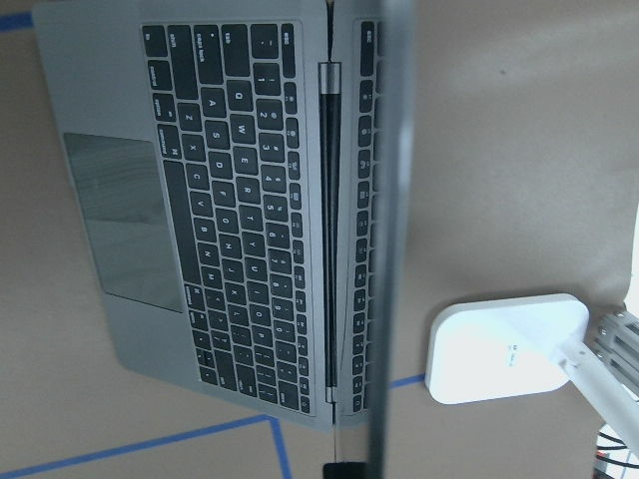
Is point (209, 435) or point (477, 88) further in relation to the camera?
point (209, 435)

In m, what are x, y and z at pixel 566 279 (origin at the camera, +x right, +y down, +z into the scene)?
(0.262, 0.041, 0.492)

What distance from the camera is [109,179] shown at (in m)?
0.343

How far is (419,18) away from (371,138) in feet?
0.437

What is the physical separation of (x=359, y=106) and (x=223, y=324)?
0.207 metres

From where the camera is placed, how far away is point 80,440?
0.437m

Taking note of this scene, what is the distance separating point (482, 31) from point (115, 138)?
294 mm

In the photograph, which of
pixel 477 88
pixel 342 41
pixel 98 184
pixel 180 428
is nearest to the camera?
pixel 342 41

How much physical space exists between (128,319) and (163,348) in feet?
0.129

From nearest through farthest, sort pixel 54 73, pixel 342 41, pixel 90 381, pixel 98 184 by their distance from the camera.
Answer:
1. pixel 342 41
2. pixel 54 73
3. pixel 98 184
4. pixel 90 381

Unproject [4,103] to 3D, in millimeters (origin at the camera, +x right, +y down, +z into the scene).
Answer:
(-217, -95, 318)

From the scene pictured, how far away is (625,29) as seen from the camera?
39.7 cm

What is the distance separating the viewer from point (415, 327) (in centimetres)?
46.6

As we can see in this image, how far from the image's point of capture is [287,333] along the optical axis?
360 mm

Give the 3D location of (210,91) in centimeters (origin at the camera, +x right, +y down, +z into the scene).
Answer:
(-6.9, -9.5, 29.3)

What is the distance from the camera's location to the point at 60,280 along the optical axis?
1.231 feet

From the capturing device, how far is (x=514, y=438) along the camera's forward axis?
0.576m

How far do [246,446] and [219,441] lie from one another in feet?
0.097

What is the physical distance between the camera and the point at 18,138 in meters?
0.328

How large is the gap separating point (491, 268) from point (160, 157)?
32.7cm

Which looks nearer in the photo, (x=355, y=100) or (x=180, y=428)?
(x=355, y=100)

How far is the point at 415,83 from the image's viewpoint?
37.5 cm

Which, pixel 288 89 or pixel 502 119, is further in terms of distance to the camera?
pixel 502 119
